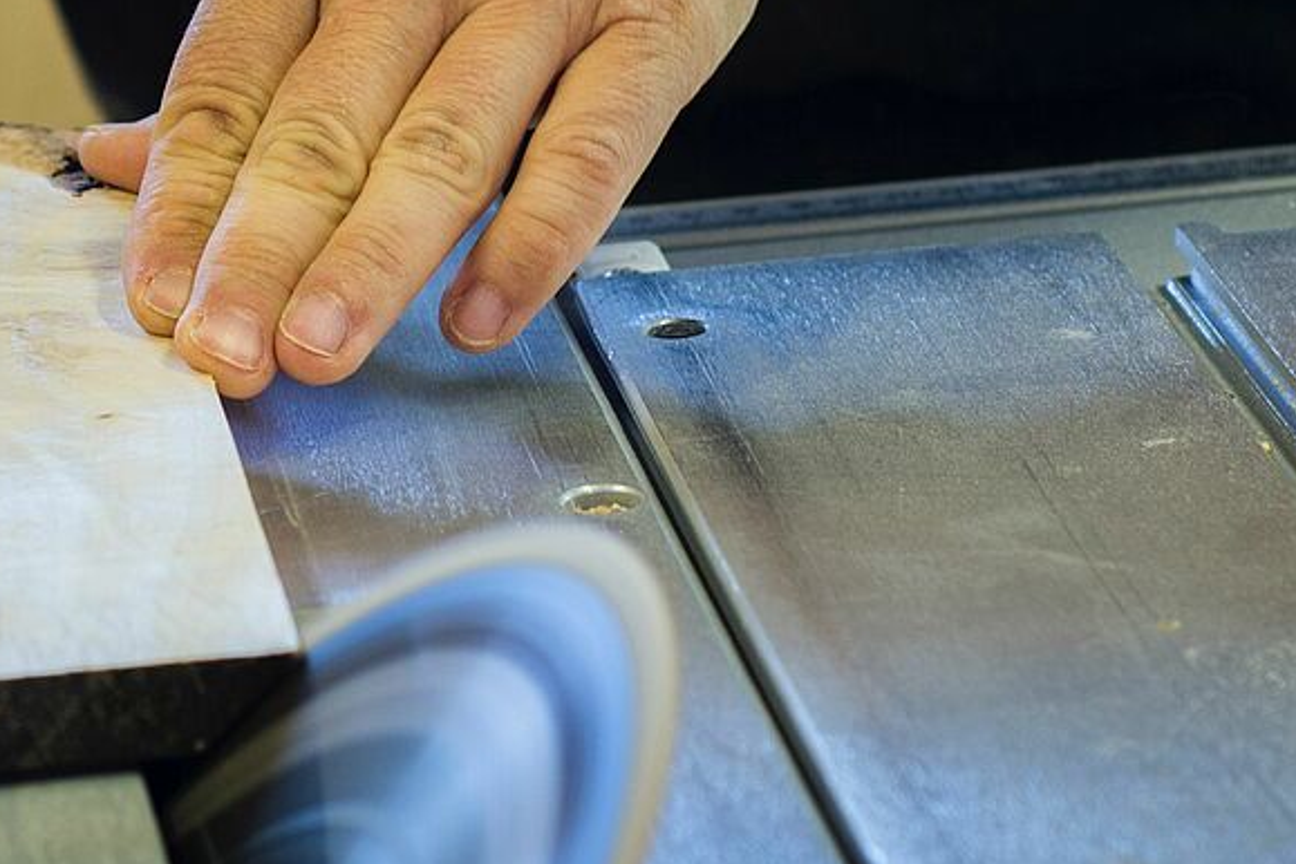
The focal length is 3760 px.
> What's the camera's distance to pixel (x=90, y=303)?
Approximately 100.5 cm
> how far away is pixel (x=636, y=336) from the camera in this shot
Approximately 100.8 cm
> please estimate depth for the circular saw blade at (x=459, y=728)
Approximately 81.4 cm
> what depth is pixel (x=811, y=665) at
Approximately 87.7 cm
